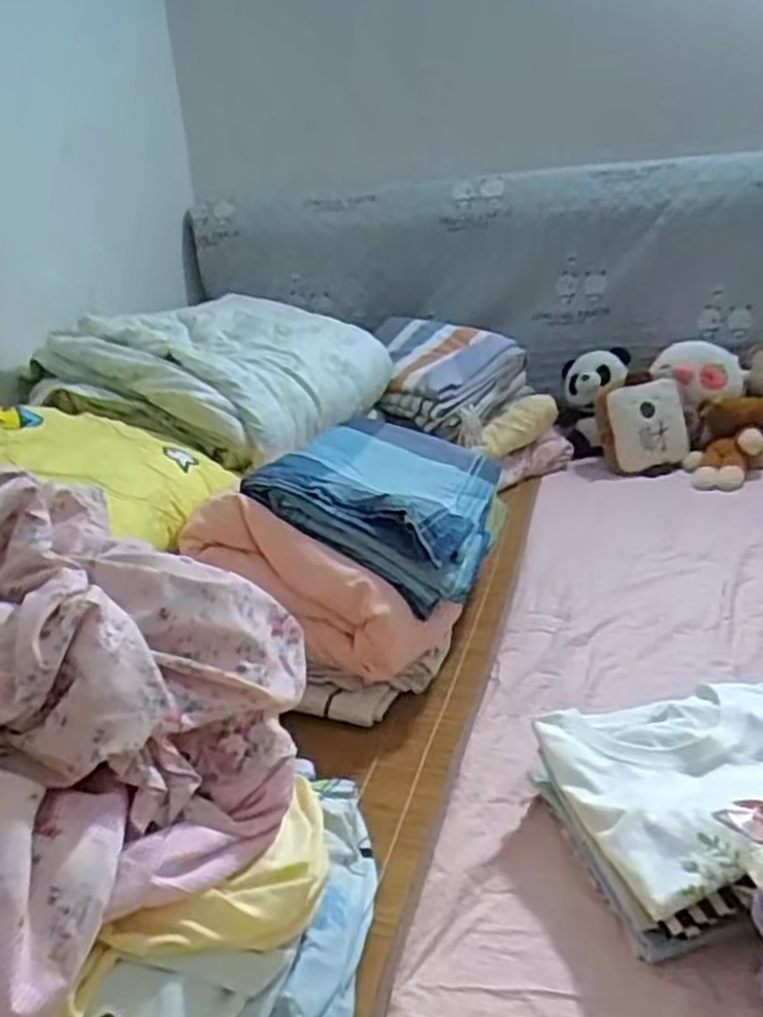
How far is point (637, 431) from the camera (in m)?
1.639
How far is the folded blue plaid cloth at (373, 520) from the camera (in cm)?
109.8
